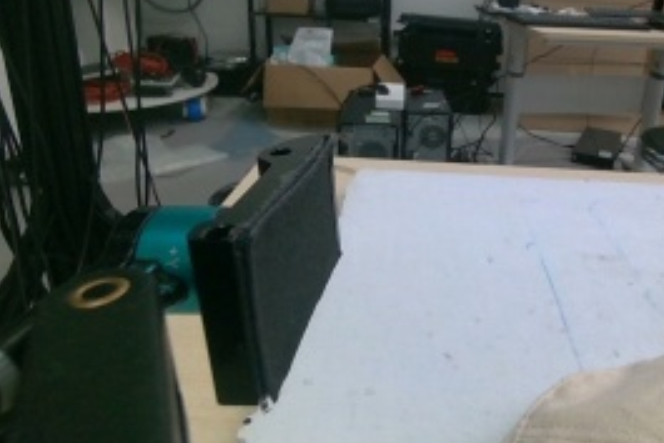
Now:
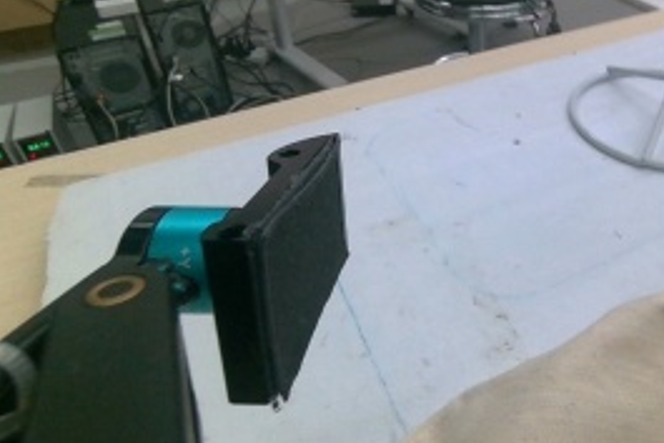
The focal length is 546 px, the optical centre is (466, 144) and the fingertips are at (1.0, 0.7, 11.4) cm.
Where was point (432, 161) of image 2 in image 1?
[647, 229]
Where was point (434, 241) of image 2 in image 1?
[639, 280]
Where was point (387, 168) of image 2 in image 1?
[605, 223]
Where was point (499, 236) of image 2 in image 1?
out of view
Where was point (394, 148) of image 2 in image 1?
[614, 212]
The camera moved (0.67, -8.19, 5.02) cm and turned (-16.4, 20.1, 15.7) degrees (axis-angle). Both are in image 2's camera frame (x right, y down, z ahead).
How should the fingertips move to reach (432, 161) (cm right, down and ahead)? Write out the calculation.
Match in image 1: (647, 229)
Lens distortion: small
Without the rotation = (647, 229) rotated by (16.4, -20.1, -15.7) degrees = (445, 47)
Disparity in y = 47 - 161 = -114 px
Pixels from centre = 47 - 144 = -97 px
Depth = (focal length * move down - pixels from centre * move ahead) / disparity = (546 * (-8.19) - (-97) * 5.02) / (-114) = (-4471.74 - (-486.94)) / (-114) = -3984.8 / (-114) = 35.0 cm
Right of the camera = (x - centre x) * depth / focal length = (432 - 466) * 35.0 / 546 = -2.2 cm
Down from the camera = (y - centre y) * depth / focal length = (161 - 144) * 35.0 / 546 = 1.1 cm
Offset = (right, down, depth) - fingertips = (-2.2, 1.1, 35.0) - (1.0, 0.7, 11.4) = (-3.2, 0.4, 23.6) cm
If I closed now, would that point be between the fingertips? no
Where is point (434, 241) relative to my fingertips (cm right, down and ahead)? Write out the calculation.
Match in image 1: (639, 280)
Lens distortion: small
Without the rotation = (639, 280) rotated by (16.4, -20.1, -15.7) degrees = (449, 96)
Disparity in y = 96 - 241 = -145 px
Pixels from centre = 96 - 144 = -48 px
Depth = (focal length * move down - pixels from centre * move ahead) / disparity = (546 * (-8.19) - (-48) * 5.02) / (-145) = (-4471.74 - (-240.96)) / (-145) = -4230.78 / (-145) = 29.2 cm
Right of the camera = (x - centre x) * depth / focal length = (434 - 466) * 29.2 / 546 = -1.7 cm
Down from the camera = (y - centre y) * depth / focal length = (241 - 144) * 29.2 / 546 = 5.2 cm
Offset = (right, down, depth) - fingertips = (-1.7, 5.2, 29.2) - (1.0, 0.7, 11.4) = (-2.7, 4.5, 17.8) cm
If I closed now, would that point be between the fingertips? no
